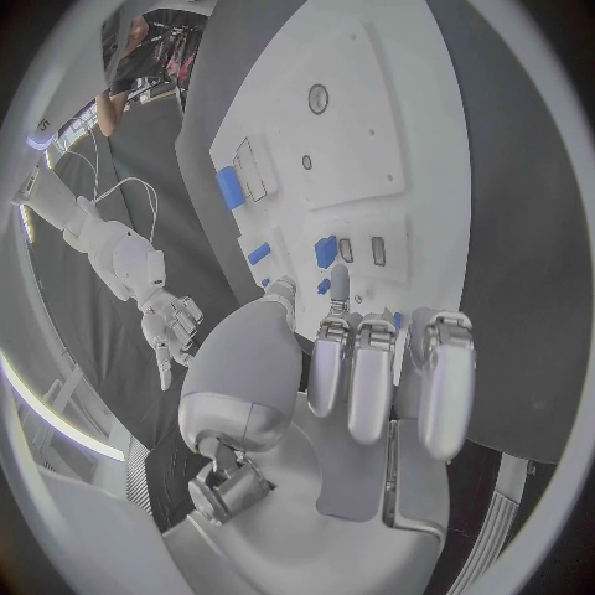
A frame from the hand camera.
The camera sees pixel (275, 138) at a depth of 6 in.
Along the camera's viewing axis, pixel (300, 208) is 7 in out.
In camera coordinates, pixel (382, 277) has a depth of 6 in.
The distance of pixel (382, 277) from pixel (300, 208) is about 4 in.
The distance between the lens and pixel (347, 180) is 5 in.
Pixel (439, 259) appears at a camera distance of 4 in.
The picture puts pixel (193, 291) at a depth of 39 in.
